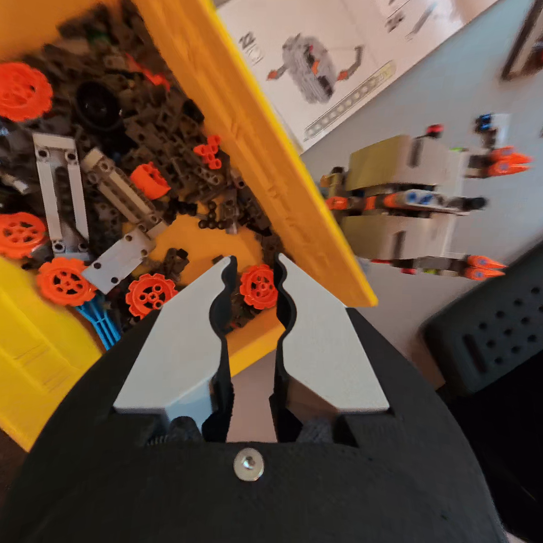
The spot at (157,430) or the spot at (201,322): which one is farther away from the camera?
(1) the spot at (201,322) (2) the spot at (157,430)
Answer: (1)
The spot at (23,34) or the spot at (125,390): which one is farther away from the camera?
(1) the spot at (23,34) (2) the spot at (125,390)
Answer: (1)
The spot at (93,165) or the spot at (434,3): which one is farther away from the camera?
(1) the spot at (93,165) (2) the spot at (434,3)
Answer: (2)
